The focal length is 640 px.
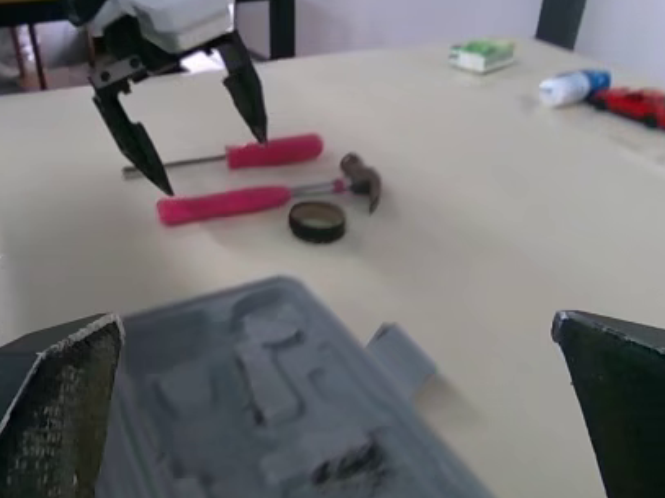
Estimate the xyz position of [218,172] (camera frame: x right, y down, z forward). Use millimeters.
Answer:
(-98, -65, 542)

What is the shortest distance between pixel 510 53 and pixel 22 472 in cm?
83.3

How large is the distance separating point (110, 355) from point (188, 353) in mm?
248

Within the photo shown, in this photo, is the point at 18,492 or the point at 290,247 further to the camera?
the point at 290,247

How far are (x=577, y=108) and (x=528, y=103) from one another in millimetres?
51

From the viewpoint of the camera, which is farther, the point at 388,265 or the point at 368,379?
the point at 388,265

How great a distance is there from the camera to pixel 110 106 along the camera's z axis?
402 millimetres

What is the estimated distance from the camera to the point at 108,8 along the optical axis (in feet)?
1.197

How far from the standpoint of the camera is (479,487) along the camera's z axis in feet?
0.850

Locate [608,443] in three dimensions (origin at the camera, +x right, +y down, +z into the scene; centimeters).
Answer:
(3.8, 2.7, 8.9)

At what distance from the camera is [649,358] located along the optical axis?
0.262 feet

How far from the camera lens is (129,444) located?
0.268 meters

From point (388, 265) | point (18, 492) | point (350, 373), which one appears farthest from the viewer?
point (388, 265)

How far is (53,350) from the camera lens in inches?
2.79

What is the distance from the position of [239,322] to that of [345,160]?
0.707 feet

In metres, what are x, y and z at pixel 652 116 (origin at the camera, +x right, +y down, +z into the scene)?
(0.313, -0.129, 0.664)

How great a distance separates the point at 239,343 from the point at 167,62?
177mm

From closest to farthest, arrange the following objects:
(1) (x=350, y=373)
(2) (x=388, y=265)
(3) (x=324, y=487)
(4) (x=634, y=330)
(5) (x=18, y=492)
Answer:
(5) (x=18, y=492) → (4) (x=634, y=330) → (3) (x=324, y=487) → (1) (x=350, y=373) → (2) (x=388, y=265)

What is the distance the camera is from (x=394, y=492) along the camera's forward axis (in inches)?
10.45

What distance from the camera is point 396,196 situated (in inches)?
20.25

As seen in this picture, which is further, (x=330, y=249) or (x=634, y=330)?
(x=330, y=249)

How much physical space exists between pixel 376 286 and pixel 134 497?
0.675 feet

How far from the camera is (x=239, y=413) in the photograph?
11.74 inches
